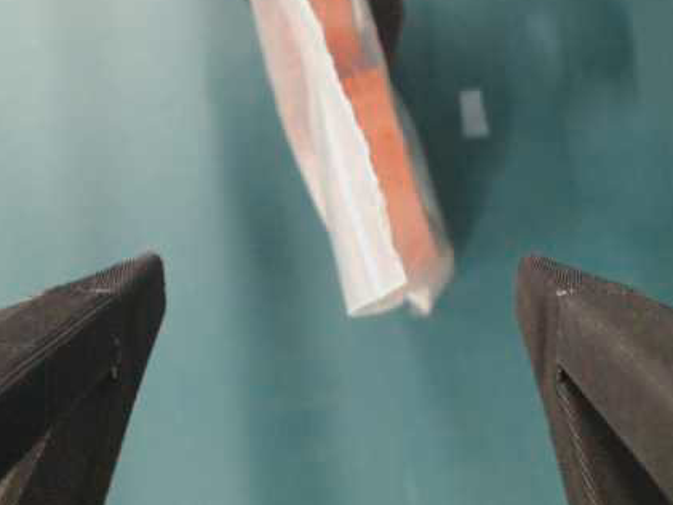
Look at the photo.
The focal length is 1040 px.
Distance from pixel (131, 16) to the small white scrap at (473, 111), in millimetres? 140 millimetres
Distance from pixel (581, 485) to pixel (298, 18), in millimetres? 113 millimetres
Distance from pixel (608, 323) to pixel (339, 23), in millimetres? 195 millimetres
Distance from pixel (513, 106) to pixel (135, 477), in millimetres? 198 millimetres
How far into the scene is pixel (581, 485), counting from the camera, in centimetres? 13 centimetres
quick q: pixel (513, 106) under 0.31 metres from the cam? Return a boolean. False
